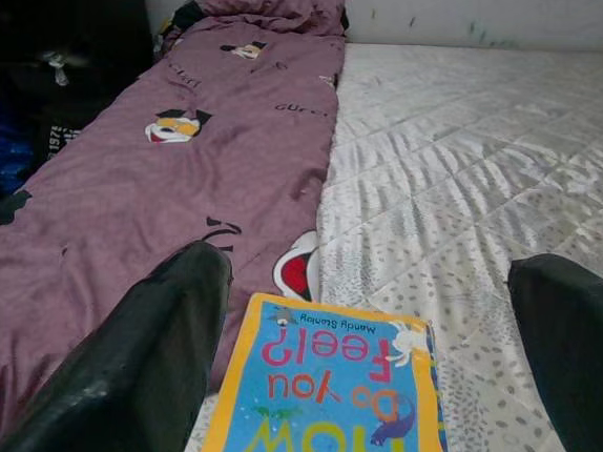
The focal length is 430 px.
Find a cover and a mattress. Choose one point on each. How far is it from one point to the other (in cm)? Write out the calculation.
Cover: pixel (328, 417), depth ~ 31.1 cm
Mattress: pixel (479, 160), depth ~ 69.2 cm
Difference in the image plane ~ 35.6 cm
Depth difference = 69.2 - 31.1 = 38.1 cm
Distance = sqrt(difference in the image plane**2 + depth difference**2) = sqrt(35.6**2 + 38.1**2) = 52.1 cm
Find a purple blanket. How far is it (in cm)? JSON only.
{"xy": [211, 149], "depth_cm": 64.0}
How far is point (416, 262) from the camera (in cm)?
47.8
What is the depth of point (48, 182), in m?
0.559
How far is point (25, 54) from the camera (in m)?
0.995
